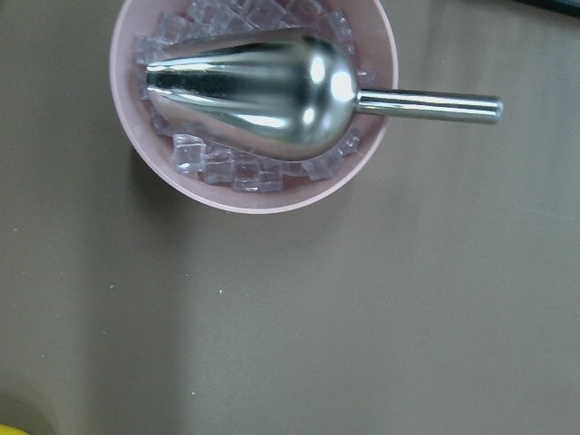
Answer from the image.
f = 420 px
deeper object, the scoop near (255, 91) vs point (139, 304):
Point (139, 304).
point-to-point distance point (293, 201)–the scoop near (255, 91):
8 cm.
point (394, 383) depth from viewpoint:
41 cm.
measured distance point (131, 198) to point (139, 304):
10 cm.
